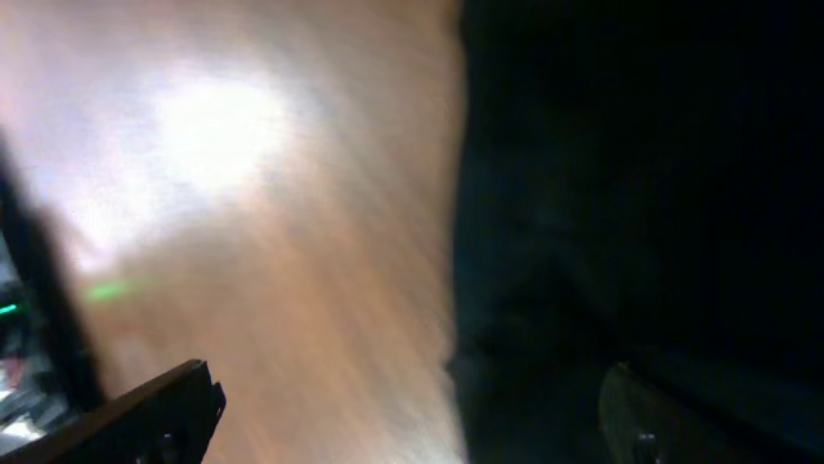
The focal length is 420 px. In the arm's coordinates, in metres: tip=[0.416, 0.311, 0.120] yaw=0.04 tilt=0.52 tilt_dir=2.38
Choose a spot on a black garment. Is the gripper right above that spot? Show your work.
Black garment: at (639, 224)
Where the gripper would land: (502, 283)
Offset right in the picture ≈ 0.061 m
Offset up in the picture ≈ 0.032 m
Picture right, in the arm's axes = (cos(yaw), sin(yaw)) = (cos(0.04), sin(0.04)) = (0.999, 0.040)
Picture up, in the arm's axes = (-sin(yaw), cos(yaw)) = (-0.040, 0.999)
Move = offset right × picture right + offset up × picture up = 0.061 × (0.999, 0.040) + 0.032 × (-0.040, 0.999) = (0.060, 0.034) m
Target = tip + move = (0.416, 0.311) + (0.060, 0.034) = (0.476, 0.345) m
Distance to move = √(0.060² + 0.034²) = 0.069 m
Lined up (within 0.02 m)? 0.069 ≥ 0.02, so no
